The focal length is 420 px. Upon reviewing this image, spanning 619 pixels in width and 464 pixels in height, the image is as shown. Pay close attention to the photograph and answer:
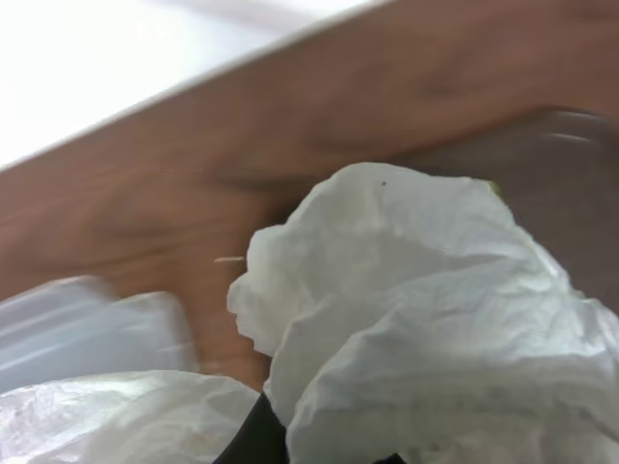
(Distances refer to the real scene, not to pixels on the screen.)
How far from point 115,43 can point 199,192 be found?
0.133 meters

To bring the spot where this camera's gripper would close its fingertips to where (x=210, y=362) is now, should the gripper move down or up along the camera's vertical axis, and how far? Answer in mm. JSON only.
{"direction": "down", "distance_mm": 66}

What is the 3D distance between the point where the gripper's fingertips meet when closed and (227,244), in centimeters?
25.7

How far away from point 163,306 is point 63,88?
0.201m

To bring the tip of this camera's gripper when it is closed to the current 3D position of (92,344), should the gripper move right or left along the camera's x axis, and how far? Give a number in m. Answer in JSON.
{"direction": "left", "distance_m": 0.174}

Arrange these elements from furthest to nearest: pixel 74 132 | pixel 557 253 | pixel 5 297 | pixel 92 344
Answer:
1. pixel 74 132
2. pixel 5 297
3. pixel 92 344
4. pixel 557 253

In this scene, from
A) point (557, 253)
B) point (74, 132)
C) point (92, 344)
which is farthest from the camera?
point (74, 132)

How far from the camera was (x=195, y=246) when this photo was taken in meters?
0.347

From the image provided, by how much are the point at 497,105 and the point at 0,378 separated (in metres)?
0.463

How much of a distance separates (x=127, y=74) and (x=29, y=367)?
259 mm

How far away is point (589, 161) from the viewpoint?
12.02 inches

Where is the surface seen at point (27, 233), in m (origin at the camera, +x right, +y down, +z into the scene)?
(-0.261, 0.002, 0.381)

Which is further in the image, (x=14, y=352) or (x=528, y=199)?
(x=14, y=352)

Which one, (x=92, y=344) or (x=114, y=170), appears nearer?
(x=92, y=344)

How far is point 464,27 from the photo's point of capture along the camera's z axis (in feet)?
1.185

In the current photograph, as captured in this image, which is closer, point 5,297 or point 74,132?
point 5,297

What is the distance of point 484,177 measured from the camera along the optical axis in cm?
31.7

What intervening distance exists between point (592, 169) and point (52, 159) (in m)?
0.466

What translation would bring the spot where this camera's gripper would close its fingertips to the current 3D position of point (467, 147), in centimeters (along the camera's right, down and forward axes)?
(12.3, -9.9, 22.8)

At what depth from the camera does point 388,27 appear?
0.375 meters

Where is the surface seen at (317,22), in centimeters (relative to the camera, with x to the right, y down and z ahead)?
(0.7, -19.0, 38.0)

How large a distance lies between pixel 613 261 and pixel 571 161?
7.6cm

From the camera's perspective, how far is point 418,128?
0.343 metres

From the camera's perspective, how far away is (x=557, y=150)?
12.26 inches

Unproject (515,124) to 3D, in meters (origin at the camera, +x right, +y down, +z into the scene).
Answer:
(0.161, -0.084, 0.327)

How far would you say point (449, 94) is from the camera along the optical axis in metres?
0.346

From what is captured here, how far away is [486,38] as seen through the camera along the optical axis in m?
0.354
